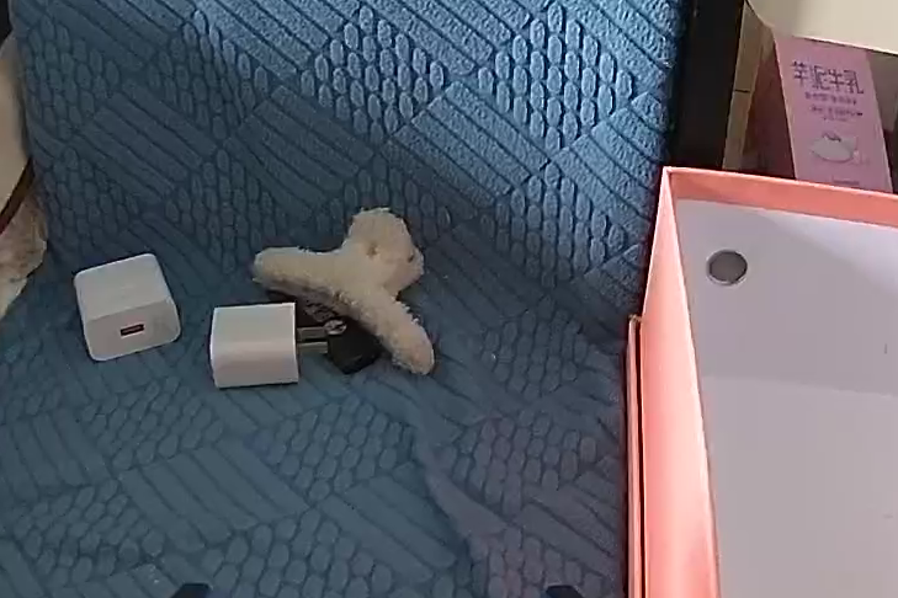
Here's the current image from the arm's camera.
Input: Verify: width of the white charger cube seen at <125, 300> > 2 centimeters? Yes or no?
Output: Yes
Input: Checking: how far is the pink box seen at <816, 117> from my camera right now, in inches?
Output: 40.4 inches
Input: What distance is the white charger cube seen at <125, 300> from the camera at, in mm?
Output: 424 millimeters
